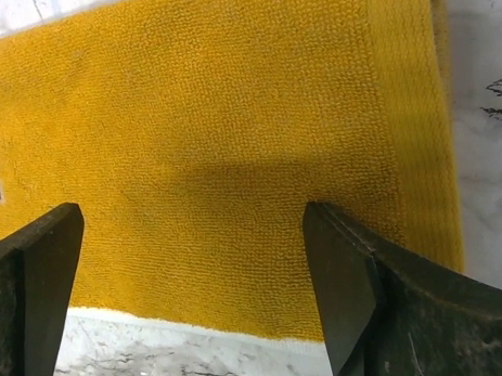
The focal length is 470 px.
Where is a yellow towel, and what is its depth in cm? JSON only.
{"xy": [233, 96], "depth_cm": 14.8}
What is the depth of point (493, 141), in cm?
12.3
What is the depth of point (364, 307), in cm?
9.4
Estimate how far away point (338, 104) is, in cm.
13.0
